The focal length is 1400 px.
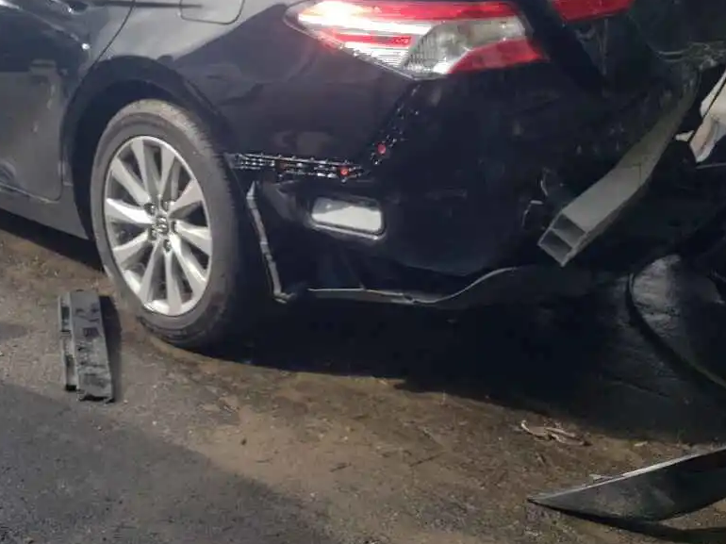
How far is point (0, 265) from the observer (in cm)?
513

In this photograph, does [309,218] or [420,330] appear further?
[420,330]

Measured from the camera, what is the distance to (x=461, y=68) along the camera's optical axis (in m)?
3.39

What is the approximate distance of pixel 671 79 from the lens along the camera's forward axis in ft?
12.3

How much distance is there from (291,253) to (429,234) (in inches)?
19.2

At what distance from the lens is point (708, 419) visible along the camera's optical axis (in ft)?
12.6

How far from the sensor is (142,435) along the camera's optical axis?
3778 mm

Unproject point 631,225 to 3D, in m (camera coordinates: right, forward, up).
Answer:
(0.73, 3.84, 0.13)

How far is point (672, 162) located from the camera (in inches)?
162

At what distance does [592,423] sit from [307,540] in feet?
3.16

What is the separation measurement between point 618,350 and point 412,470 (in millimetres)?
1016

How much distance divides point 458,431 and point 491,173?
732 mm

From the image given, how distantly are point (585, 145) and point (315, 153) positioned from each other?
70 cm

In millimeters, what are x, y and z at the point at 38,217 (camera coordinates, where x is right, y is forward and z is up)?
(-1110, 4766, 186)

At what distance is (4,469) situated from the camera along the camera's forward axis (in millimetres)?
3597

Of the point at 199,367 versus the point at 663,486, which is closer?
the point at 663,486

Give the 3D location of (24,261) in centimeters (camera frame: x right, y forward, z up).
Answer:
(-125, 516, 4)

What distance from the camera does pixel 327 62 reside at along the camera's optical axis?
3.55 meters

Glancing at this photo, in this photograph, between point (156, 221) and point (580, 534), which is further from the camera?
point (156, 221)

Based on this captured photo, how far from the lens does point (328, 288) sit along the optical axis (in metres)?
3.87

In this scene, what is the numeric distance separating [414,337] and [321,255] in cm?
64
